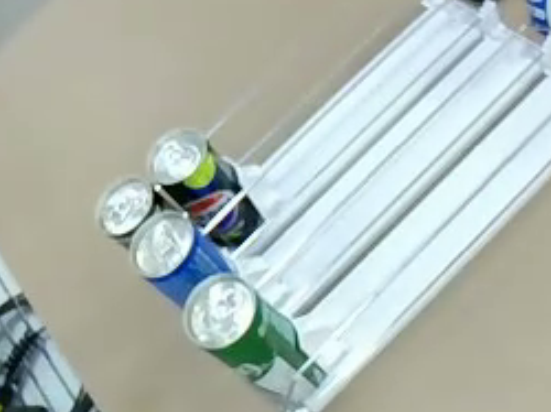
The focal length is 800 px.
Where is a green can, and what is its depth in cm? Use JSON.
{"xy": [232, 320], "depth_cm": 50.5}
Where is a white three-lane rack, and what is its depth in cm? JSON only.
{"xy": [408, 170], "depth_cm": 66.1}
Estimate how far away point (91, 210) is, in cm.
79.7
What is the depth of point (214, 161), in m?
0.611
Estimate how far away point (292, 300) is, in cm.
64.9
